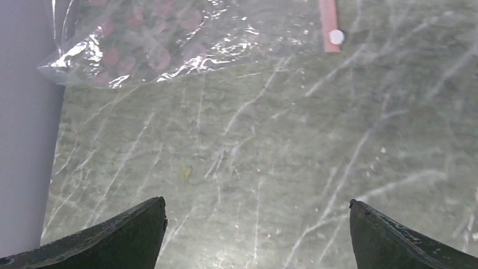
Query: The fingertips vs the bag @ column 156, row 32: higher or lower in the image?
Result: Lower
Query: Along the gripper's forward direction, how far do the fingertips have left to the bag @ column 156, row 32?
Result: Approximately 0.290 m
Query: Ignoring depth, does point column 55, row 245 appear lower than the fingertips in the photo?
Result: Yes
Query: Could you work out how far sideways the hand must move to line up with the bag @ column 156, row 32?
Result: Left 0.135 m
